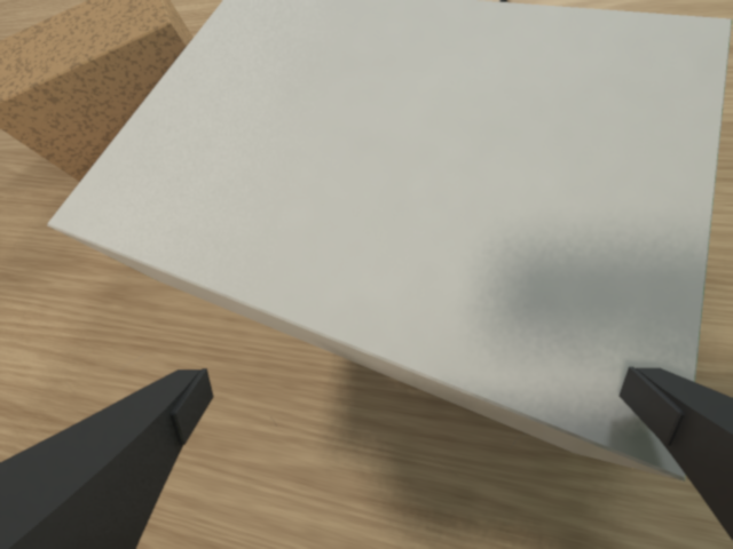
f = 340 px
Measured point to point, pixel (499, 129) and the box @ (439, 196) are 3.6 cm apart.
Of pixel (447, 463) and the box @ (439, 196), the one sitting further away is pixel (447, 463).
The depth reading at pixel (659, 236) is 10.2 cm.
